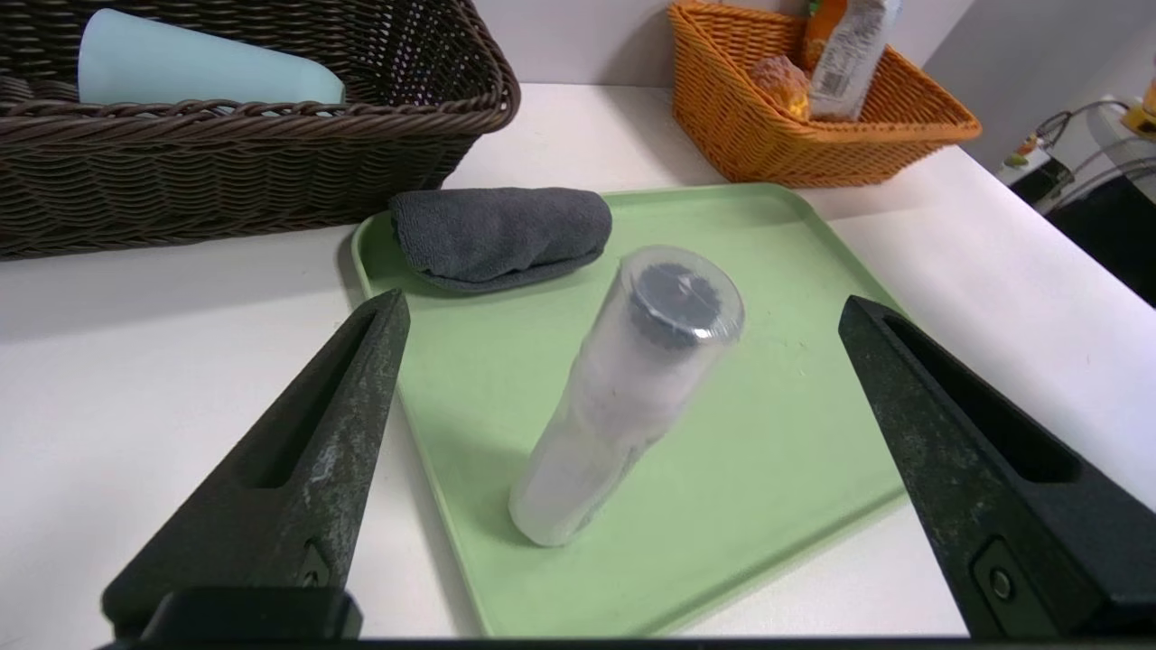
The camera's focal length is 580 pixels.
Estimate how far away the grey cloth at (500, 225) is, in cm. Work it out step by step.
True span ≈ 5.6 cm
Edges: (499, 189), (502, 288)
Span in the image = √((502 - 499)² + (288 - 189)²) = 99 px
Distance = focal length · true span / span in the image = 580 · 5.6 / 99 = 32.8 cm
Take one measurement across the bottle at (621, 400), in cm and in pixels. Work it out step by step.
True span ≈ 3.6 cm
Edges: (569, 376), (672, 425)
Span in the image = √((672 - 569)² + (425 - 376)²) = 114 px
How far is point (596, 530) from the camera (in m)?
0.273
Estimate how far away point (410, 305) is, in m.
0.323
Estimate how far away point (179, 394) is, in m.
0.257
